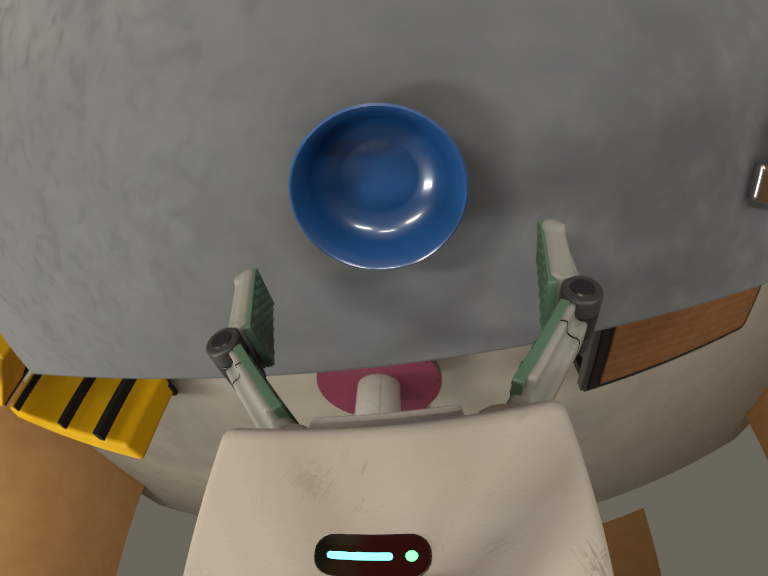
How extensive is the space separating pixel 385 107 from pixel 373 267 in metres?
0.08

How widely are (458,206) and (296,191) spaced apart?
7.4 cm

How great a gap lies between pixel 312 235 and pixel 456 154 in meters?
0.08

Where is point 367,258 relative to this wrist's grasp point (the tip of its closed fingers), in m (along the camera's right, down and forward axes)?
(-0.014, -0.003, 0.007)

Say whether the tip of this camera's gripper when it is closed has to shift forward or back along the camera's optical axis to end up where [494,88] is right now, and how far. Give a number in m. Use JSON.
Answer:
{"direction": "back", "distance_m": 0.022}

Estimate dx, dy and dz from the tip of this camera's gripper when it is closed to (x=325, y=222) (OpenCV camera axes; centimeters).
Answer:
(-3.6, -2.1, 0.5)

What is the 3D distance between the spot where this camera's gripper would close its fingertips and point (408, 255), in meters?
0.008

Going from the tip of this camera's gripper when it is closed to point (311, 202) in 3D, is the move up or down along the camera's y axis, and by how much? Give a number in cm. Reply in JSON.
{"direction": "up", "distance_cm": 3.0}

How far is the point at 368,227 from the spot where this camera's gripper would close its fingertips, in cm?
2.9

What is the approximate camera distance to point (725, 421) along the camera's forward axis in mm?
2475

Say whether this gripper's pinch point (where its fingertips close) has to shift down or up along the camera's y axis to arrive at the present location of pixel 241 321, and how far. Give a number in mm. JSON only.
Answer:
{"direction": "down", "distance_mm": 26}

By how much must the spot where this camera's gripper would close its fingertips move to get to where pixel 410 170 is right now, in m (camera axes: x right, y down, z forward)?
(0.007, -0.047, 0.000)

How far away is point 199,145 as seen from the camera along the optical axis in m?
0.15

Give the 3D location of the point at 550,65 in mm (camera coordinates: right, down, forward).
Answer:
(84, -113, 125)

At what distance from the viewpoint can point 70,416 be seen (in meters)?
1.24

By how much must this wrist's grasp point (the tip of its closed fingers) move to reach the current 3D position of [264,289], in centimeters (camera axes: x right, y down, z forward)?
(-6.8, 1.3, 0.4)

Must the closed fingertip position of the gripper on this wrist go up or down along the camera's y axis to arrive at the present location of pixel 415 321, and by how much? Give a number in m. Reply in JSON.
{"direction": "down", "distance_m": 0.035}

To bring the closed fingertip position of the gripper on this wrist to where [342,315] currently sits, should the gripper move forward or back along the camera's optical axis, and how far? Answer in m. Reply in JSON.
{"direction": "forward", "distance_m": 0.067}

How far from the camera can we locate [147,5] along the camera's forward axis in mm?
98

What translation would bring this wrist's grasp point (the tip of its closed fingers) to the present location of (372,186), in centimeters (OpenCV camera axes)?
(-1.2, -4.0, 0.5)
